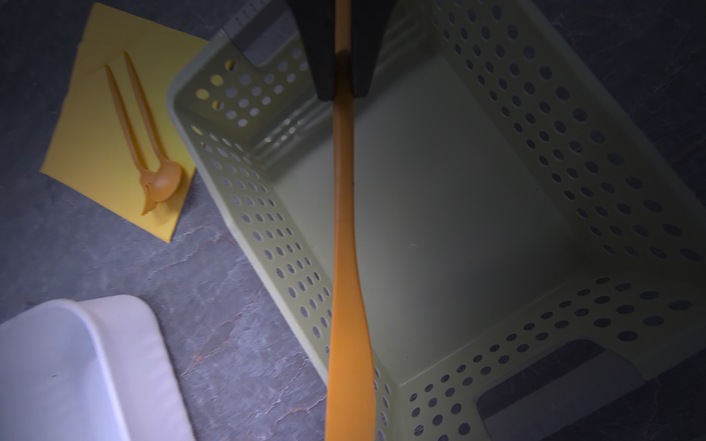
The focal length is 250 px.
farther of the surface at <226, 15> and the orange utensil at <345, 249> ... The surface at <226, 15>
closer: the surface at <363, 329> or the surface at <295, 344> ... The surface at <363, 329>
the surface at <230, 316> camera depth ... 259 millimetres
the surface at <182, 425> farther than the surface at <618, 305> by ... 97 millimetres
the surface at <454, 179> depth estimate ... 216 millimetres
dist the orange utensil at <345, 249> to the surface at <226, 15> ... 307 millimetres
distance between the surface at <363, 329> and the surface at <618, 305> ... 178 millimetres
